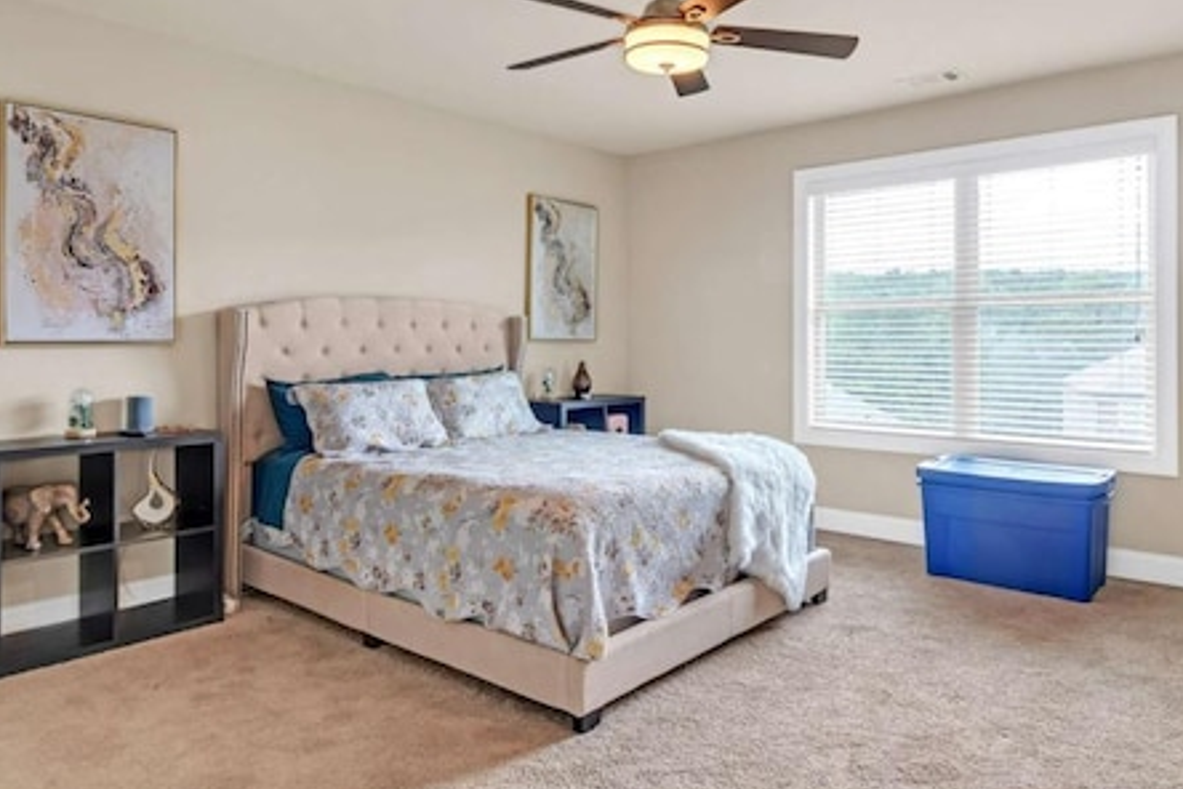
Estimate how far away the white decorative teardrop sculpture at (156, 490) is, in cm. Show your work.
Opposite edges: (154, 455), (134, 519)
Actual size ≈ 29.8 cm
Size in pixels = sqrt((154 - 134)^2 + (519 - 455)^2) = 67 px
Focal length ≈ 850 px
Depth = focal length * actual size / size in pixels = 850 * 29.8 / 67 = 378.1 cm
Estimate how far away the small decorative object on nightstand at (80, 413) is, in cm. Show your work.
Opposite edges: (80, 388), (80, 438)
Actual size ≈ 21.0 cm
Size in pixels = 438 - 388 = 50 px
Depth = focal length * actual size / size in pixels = 850 * 21.0 / 50 = 357.0 cm
